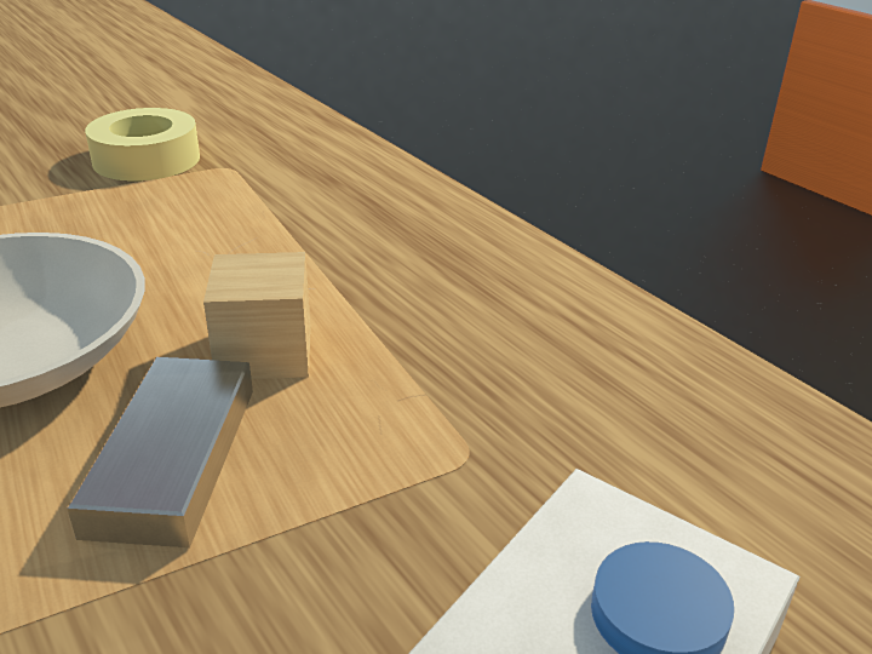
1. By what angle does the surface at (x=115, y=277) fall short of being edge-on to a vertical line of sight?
35 degrees.
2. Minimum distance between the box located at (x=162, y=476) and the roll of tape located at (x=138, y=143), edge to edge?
181 mm.
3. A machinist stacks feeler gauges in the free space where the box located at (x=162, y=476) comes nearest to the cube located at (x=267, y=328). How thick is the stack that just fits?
6 mm.
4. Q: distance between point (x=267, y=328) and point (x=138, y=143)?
192 mm.
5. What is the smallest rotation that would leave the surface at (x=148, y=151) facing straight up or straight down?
90 degrees.
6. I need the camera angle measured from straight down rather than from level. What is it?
57 degrees.
